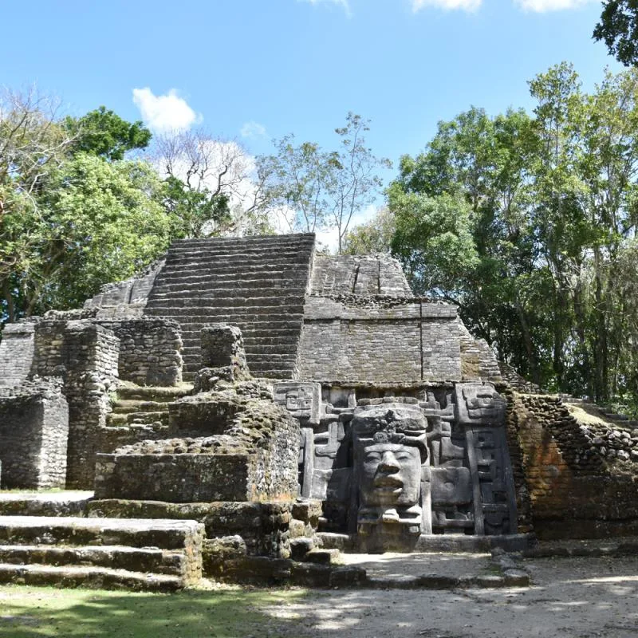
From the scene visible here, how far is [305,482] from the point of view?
361 inches

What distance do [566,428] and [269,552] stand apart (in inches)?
212

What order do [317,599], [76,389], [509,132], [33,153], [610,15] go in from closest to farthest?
[317,599] → [610,15] → [76,389] → [33,153] → [509,132]

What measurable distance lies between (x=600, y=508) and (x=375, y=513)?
3.14 meters

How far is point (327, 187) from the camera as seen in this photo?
104 feet

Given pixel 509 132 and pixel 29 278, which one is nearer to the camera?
pixel 29 278

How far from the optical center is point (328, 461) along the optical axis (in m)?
9.46

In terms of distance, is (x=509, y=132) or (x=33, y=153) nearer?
(x=33, y=153)

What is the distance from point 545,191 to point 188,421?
17.7m

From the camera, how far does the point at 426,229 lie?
81.5ft

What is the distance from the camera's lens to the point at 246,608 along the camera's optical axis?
16.0ft

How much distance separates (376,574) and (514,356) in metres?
20.5

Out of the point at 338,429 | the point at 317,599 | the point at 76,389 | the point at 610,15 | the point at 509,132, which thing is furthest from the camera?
the point at 509,132

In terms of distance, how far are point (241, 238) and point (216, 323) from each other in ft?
14.4

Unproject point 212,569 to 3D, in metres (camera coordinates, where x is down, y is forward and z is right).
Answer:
(2.04, 5.79, -0.87)

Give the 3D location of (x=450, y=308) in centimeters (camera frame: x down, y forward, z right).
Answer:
(-24, 1570, 292)

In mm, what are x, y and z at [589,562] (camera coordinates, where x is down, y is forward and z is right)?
(2548, 7418, 2831)

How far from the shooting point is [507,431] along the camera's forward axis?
9.52m

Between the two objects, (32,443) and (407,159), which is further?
(407,159)

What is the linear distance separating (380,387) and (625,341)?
11961 mm

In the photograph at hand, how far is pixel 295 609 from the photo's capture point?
4938 millimetres

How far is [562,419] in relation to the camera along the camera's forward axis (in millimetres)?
10047

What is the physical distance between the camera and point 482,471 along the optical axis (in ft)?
29.9
